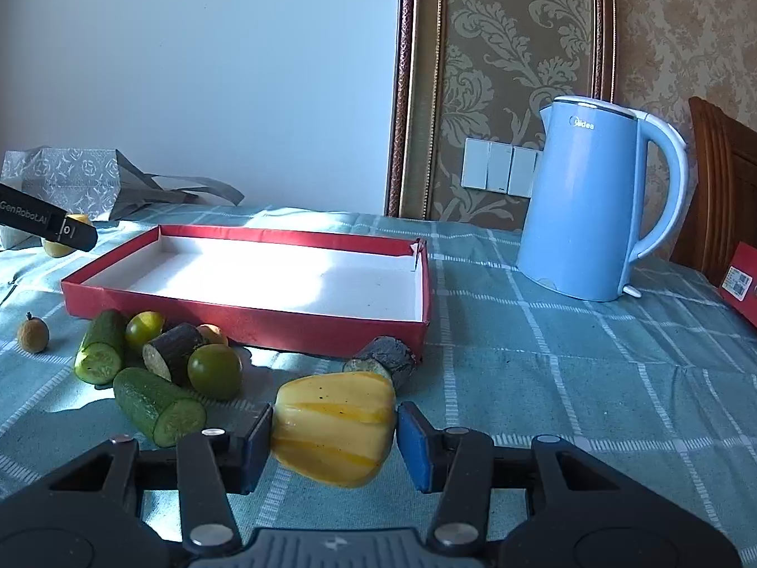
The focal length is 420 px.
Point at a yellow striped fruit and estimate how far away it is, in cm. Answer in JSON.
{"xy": [333, 422], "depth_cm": 12.4}
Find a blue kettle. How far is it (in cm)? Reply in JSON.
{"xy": [582, 243], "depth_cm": 41.0}
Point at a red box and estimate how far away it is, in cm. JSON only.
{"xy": [321, 294], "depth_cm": 38.9}
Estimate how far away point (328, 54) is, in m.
0.694
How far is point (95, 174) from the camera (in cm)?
56.7
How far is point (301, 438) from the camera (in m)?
0.124
